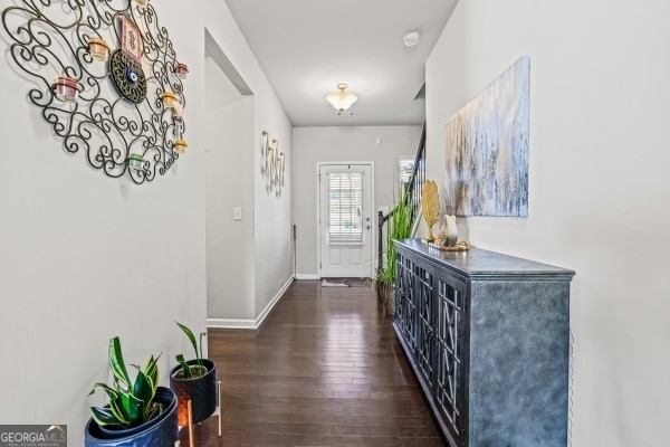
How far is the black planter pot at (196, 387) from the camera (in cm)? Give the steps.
Edges: (194, 359), (194, 423)
Actual span ≈ 30.1 cm
Span in the image = 423 - 359 = 64 px
Focal length ≈ 330 px
Distance = focal length * actual span / span in the image = 330 * 30.1 / 64 = 155.2 cm
